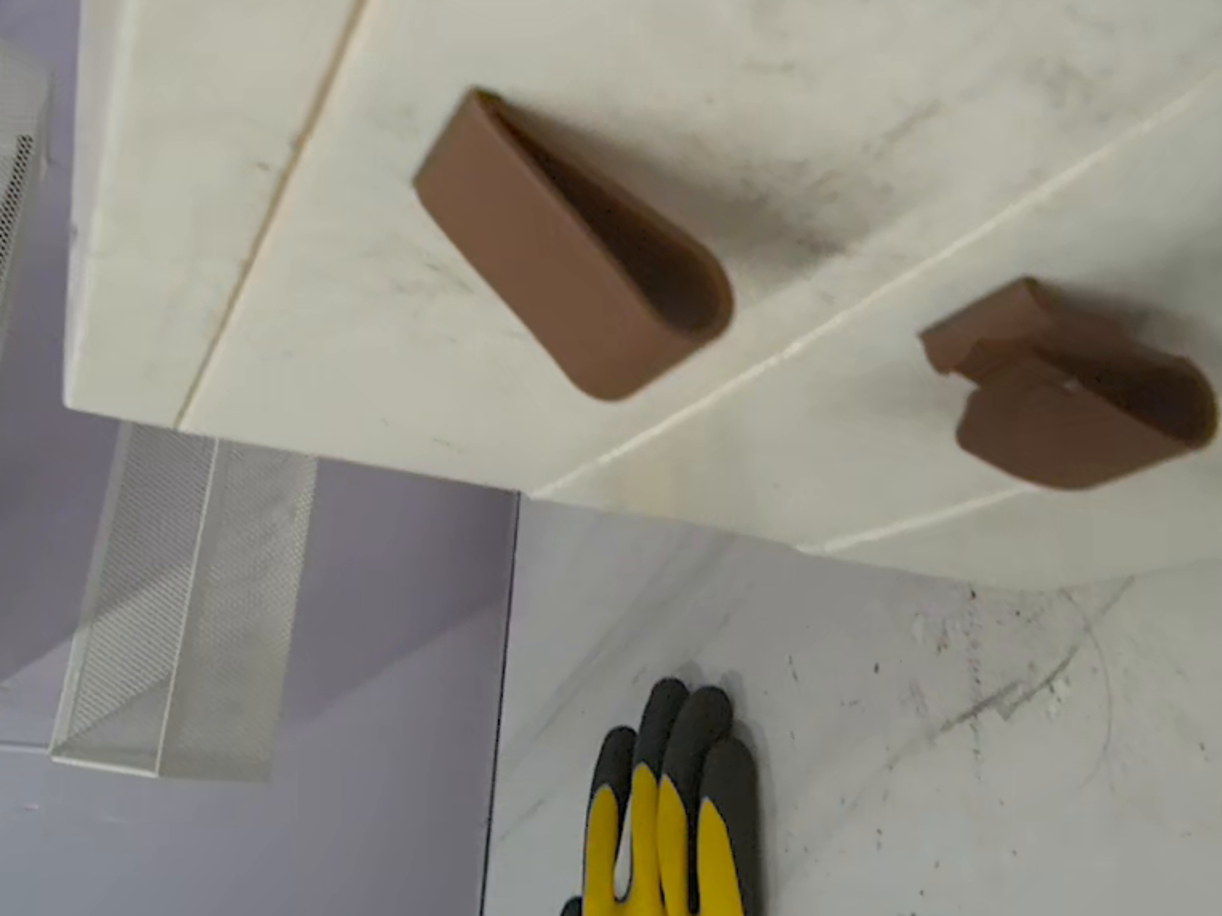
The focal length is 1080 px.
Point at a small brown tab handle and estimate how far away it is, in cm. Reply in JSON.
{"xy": [607, 282], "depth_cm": 11.7}
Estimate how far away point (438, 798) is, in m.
0.682
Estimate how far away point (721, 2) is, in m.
0.099
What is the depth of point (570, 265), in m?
0.118
